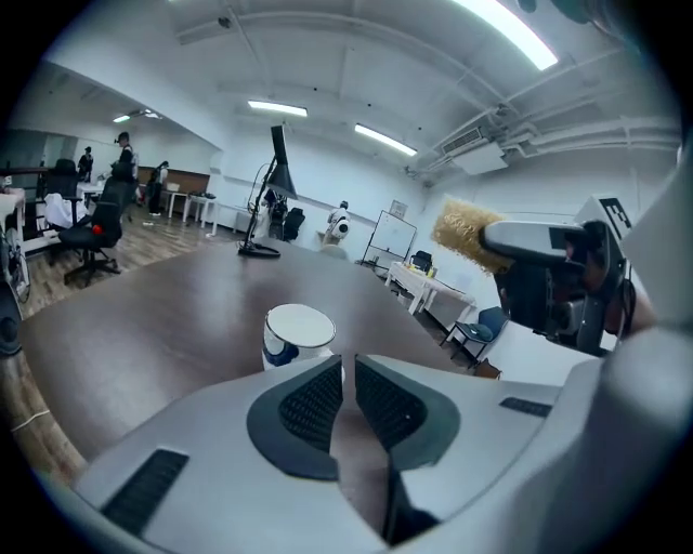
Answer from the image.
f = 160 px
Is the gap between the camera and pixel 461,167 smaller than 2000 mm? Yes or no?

no

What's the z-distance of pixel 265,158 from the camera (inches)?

I'd estimate 136.5 in.

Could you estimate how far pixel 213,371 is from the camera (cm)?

About 15.0 cm.

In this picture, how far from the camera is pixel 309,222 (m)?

4.159 m from the camera.

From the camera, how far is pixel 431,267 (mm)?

2332 mm or so.

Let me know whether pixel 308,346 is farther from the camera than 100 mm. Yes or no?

yes

